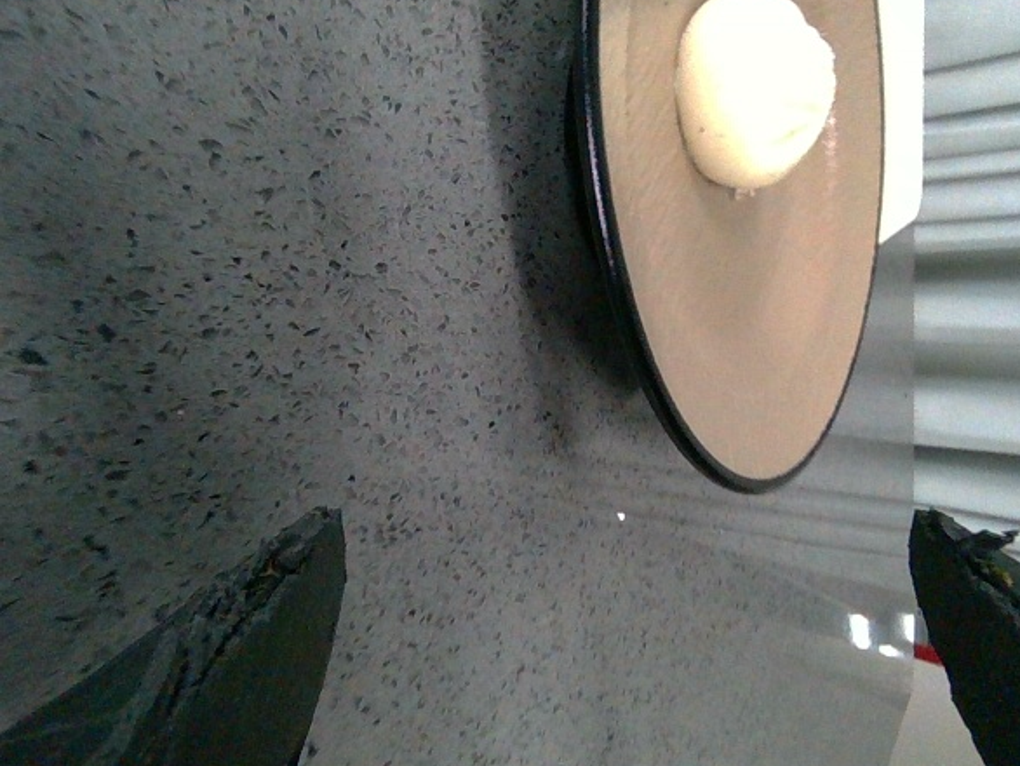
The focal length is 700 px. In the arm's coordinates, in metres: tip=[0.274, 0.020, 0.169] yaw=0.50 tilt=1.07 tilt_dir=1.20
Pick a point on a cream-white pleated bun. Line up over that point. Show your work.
Cream-white pleated bun: at (756, 67)
Spot straight below the gripper: (308, 495)
Error right in the image ≈ 0.091 m
Error up in the image ≈ 0.114 m
Image right, in the arm's axes = (cos(yaw), sin(yaw)) = (cos(0.50), sin(0.50)) = (0.878, 0.479)
Image up, in the arm's axes = (-sin(yaw), cos(yaw)) = (-0.479, 0.878)
Move = error right × image right + error up × image up = 0.091 × (0.878, 0.479) + 0.114 × (-0.479, 0.878) = (0.025, 0.144) m
Target = tip + move = (0.274, 0.020) + (0.025, 0.144) = (0.299, 0.164) m
Length of the move = √(0.025² + 0.144²) = 0.146 m
Lined up already (within 0.02 m)? 0.146 ≥ 0.02, so no
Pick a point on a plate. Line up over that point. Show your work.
Plate: at (740, 296)
Spot straight below the gripper: (308, 495)
Error right in the image ≈ 0.150 m
Error up in the image ≈ 0.063 m
Image right, in the arm's axes = (cos(yaw), sin(yaw)) = (cos(0.50), sin(0.50)) = (0.878, 0.479)
Image up, in the arm's axes = (-sin(yaw), cos(yaw)) = (-0.479, 0.878)
Move = error right × image right + error up × image up = 0.150 × (0.878, 0.479) + 0.063 × (-0.479, 0.878) = (0.102, 0.127) m
Target = tip + move = (0.274, 0.020) + (0.102, 0.127) = (0.376, 0.147) m
Length of the move = √(0.102² + 0.127²) = 0.163 m
Lined up already (within 0.02 m)? 0.163 ≥ 0.02, so no
